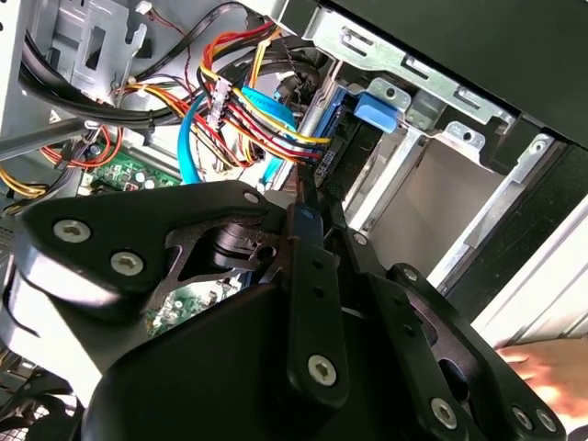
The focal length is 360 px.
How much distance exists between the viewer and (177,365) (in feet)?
0.20

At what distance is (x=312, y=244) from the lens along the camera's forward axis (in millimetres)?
100

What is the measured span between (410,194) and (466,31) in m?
0.17

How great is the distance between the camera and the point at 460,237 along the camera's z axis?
0.15 metres

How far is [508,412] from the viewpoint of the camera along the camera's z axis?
0.08 meters

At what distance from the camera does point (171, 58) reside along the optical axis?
283mm

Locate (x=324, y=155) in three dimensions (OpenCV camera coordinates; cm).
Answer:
(1.4, -2.7, 15.4)

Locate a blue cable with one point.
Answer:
(186, 148)

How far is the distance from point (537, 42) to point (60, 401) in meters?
0.43

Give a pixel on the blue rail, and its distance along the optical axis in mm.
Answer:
[332, 129], 155 mm

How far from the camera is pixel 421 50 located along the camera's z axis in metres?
0.12

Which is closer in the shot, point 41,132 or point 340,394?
point 340,394

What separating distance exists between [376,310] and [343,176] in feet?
0.27

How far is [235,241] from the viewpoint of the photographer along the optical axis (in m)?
0.11

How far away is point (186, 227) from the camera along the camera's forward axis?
88 mm

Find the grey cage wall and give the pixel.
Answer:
(433, 184)

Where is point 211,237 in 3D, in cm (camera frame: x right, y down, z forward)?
(-2.4, 0.6, 10.8)

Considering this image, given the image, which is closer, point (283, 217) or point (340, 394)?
point (340, 394)

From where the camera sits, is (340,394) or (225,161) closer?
(340,394)

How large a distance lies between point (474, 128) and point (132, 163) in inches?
10.41
